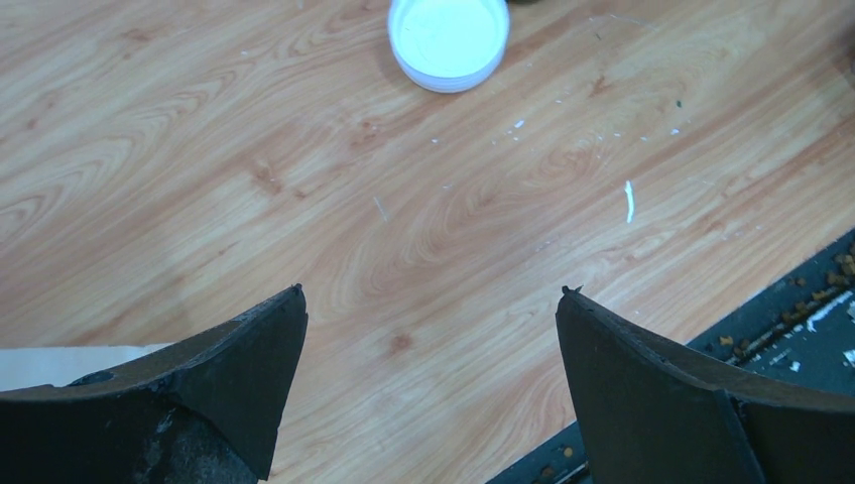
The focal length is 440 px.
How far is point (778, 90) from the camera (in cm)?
35.5
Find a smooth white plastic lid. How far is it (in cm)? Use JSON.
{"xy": [447, 32], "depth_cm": 34.2}
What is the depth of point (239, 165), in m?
0.35
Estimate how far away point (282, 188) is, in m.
0.35
